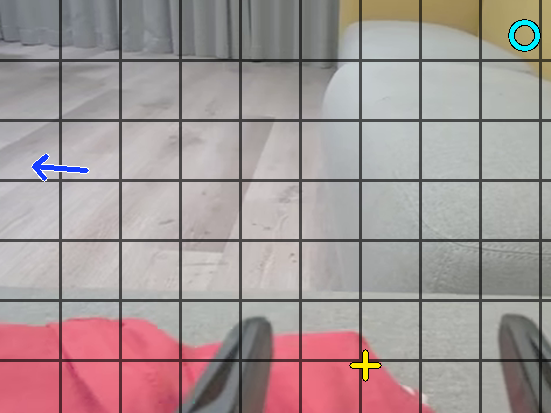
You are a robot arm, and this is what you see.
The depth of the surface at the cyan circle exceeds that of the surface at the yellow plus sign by 1.71 meters.
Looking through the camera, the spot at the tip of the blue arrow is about 1.68 meters away.
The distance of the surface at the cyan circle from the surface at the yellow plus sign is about 1.99 meters.
